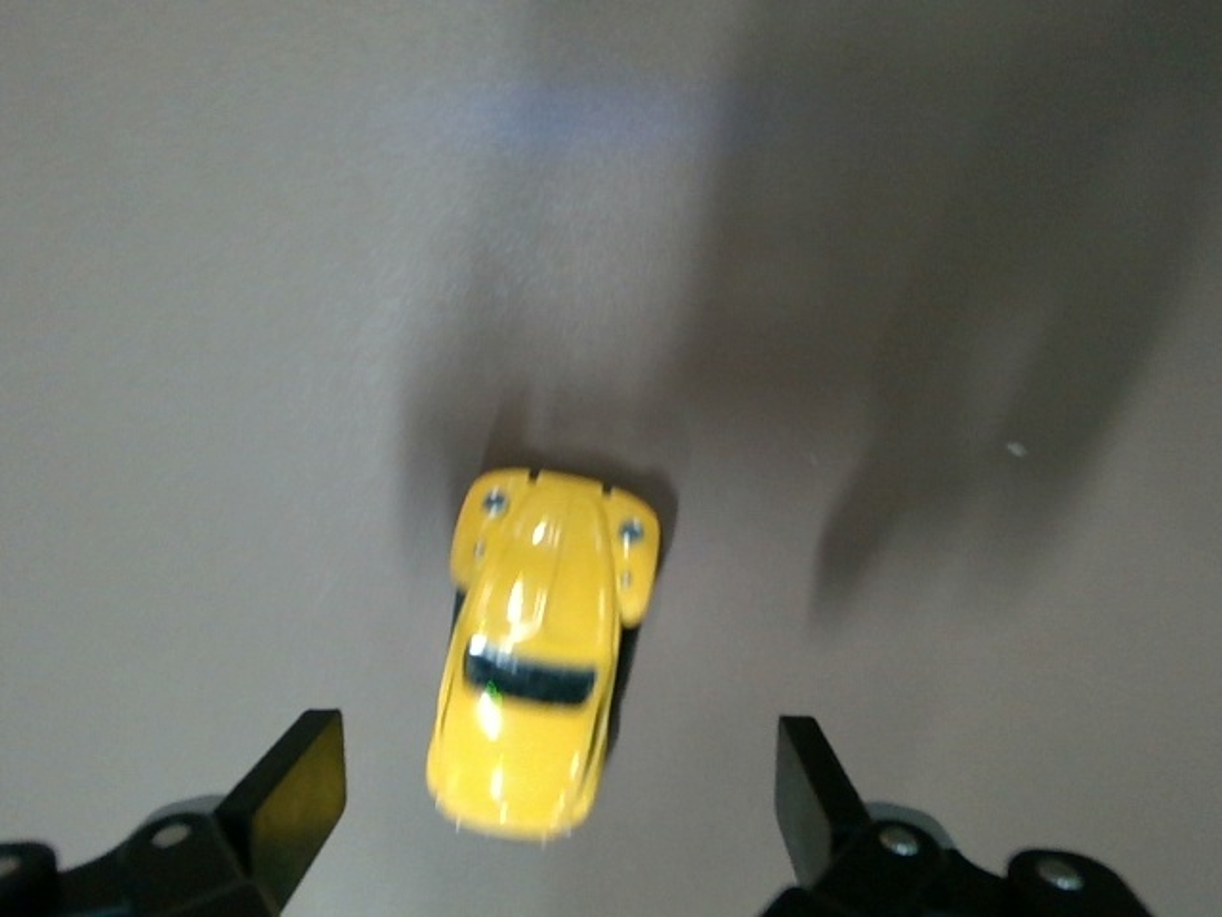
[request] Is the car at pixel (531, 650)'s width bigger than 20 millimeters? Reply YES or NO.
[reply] YES.
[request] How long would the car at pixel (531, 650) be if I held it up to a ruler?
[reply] 84 millimeters.
